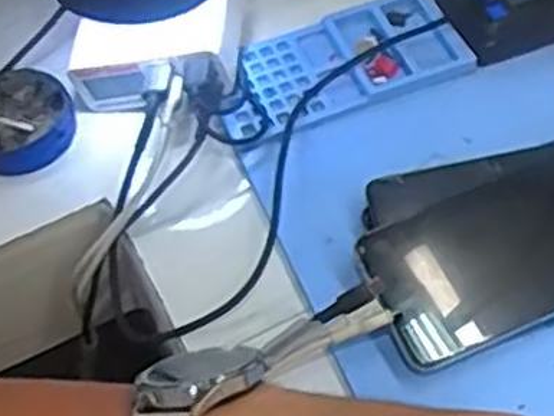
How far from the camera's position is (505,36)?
51.4 centimetres

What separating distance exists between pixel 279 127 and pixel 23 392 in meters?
0.213

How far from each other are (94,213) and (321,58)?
16.1 centimetres

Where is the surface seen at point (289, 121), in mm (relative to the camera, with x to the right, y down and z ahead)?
(7, -48, 496)

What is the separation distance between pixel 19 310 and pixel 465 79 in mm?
287

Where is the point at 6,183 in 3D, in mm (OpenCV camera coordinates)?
(-146, -14, 502)

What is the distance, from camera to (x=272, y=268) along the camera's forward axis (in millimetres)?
447

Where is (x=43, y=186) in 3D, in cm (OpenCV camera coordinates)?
(-12.6, -1.2, 50.1)

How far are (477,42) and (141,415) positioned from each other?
303mm

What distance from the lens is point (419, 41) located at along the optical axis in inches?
20.54

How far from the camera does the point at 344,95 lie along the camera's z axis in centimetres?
50.8

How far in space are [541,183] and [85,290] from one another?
25.3 centimetres

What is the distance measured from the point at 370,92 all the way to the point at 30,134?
19.2 cm

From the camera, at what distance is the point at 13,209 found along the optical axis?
1.614 feet

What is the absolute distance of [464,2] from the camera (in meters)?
0.520

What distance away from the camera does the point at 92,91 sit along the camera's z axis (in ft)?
1.673

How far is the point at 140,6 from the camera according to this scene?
43.5cm

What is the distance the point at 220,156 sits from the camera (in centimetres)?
50.6
